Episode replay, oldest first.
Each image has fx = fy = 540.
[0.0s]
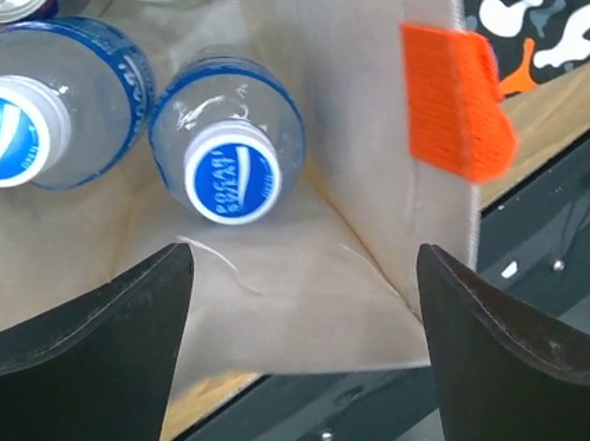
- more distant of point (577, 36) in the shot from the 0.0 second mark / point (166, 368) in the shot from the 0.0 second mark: Point (577, 36) in the shot from the 0.0 second mark
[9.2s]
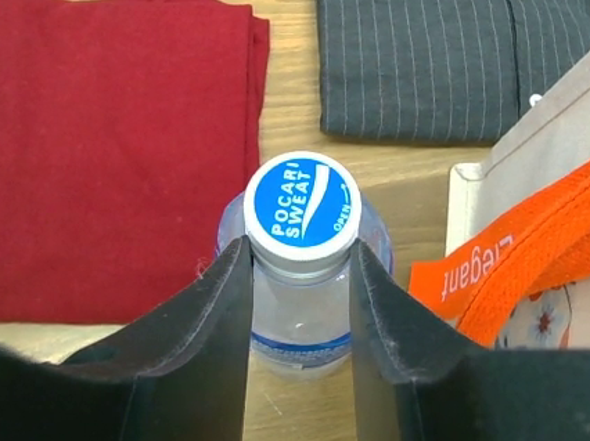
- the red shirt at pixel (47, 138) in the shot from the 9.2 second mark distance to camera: 33cm
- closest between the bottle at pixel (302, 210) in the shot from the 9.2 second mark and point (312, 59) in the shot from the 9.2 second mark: The bottle at pixel (302, 210) in the shot from the 9.2 second mark
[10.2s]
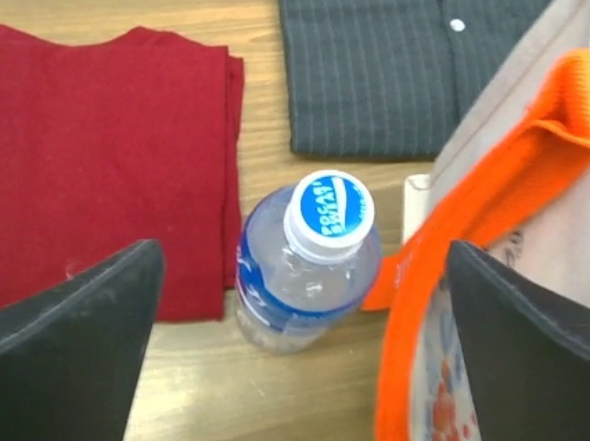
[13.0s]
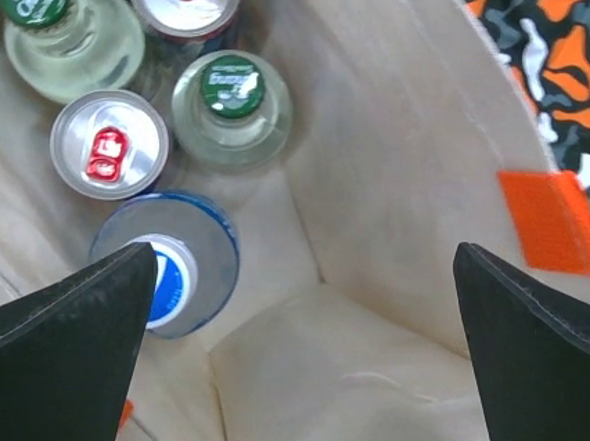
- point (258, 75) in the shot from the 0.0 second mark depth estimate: 21cm
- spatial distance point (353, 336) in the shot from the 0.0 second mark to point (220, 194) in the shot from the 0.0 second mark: 6cm
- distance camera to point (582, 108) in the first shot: 40cm
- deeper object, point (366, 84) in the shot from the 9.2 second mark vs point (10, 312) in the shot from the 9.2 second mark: Point (366, 84) in the shot from the 9.2 second mark
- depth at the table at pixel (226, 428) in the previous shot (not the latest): 36cm
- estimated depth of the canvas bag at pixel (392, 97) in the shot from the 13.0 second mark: 24cm
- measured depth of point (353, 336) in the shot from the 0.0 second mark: 16cm
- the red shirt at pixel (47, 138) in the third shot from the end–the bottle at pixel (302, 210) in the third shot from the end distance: 25cm
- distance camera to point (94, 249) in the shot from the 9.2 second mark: 32cm
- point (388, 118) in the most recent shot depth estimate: 25cm
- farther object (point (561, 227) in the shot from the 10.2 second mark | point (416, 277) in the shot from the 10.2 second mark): Point (416, 277) in the shot from the 10.2 second mark
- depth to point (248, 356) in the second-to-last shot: 37cm
